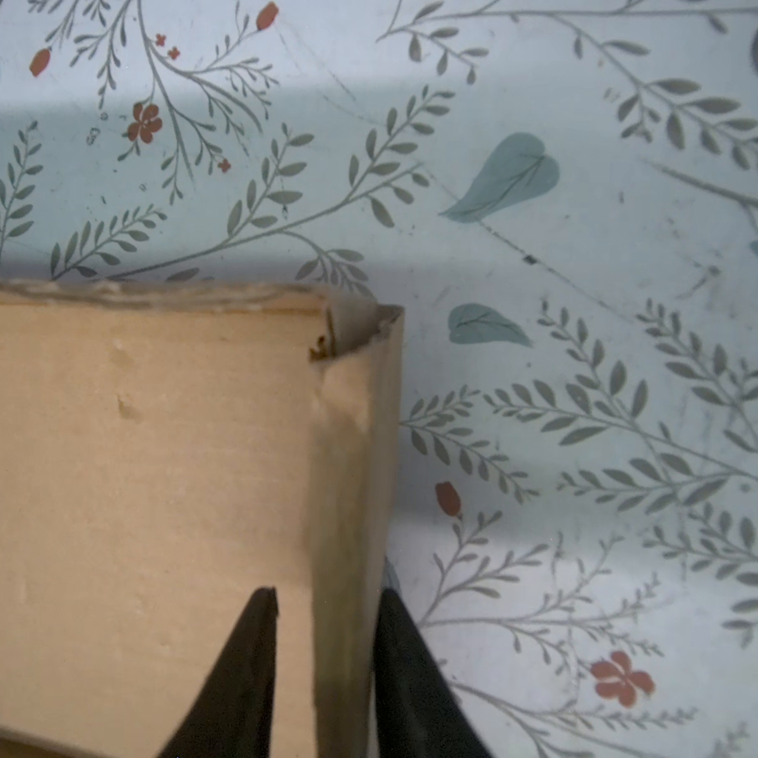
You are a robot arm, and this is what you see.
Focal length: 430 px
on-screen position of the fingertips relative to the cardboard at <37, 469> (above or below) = Below
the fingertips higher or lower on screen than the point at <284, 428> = Lower
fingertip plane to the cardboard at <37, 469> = 52 mm
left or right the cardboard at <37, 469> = Left
